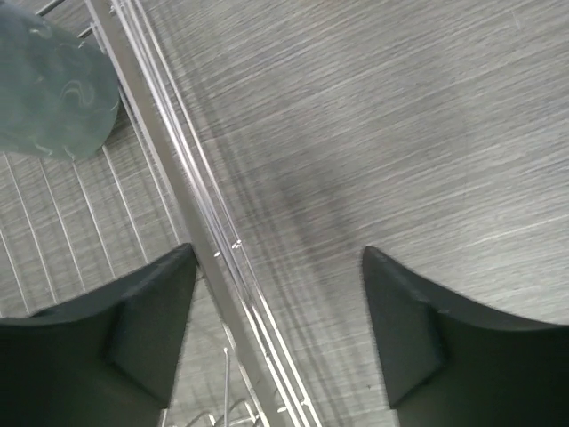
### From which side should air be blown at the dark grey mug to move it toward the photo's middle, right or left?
left

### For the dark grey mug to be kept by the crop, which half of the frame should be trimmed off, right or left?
right

